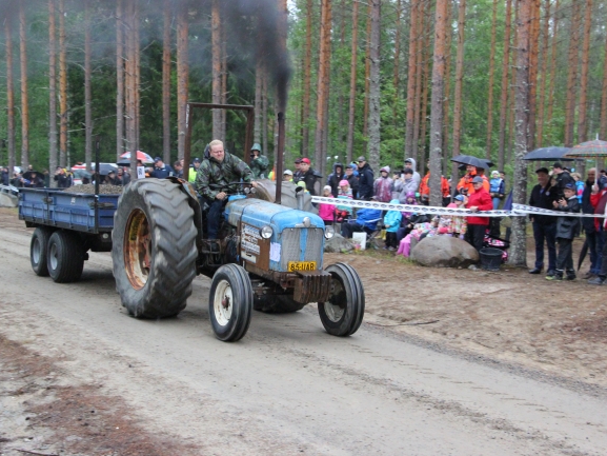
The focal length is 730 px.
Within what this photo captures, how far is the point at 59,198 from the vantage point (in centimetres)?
1049

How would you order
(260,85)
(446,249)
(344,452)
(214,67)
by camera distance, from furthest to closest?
(260,85) > (214,67) > (446,249) > (344,452)

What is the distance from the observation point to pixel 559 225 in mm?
11366

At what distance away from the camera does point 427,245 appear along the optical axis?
1251cm

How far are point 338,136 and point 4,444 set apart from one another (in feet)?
115

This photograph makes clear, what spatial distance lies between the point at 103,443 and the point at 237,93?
28.0 metres

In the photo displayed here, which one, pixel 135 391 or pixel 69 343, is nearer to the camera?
pixel 135 391

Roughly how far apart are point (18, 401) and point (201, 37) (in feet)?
80.6

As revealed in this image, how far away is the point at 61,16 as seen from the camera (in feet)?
85.4

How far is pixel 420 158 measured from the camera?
133 ft

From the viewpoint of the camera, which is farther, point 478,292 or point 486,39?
point 486,39

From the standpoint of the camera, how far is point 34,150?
44.7 metres

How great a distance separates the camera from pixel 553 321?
8.48 metres

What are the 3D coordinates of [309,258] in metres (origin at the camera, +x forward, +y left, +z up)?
(7.50, -0.06, -0.31)

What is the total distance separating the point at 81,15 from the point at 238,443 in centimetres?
2877

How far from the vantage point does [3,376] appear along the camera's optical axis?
5973 millimetres

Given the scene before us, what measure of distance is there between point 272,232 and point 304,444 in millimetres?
3076

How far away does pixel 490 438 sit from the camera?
16.3 ft

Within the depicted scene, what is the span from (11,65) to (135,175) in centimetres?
1110

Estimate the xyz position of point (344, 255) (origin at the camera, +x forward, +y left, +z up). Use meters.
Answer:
(13.74, -0.77, -0.52)

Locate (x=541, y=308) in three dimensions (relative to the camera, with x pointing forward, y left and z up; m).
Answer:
(9.06, -2.95, -0.99)

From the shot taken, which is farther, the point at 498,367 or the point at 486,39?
the point at 486,39

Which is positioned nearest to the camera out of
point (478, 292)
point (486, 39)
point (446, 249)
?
point (478, 292)
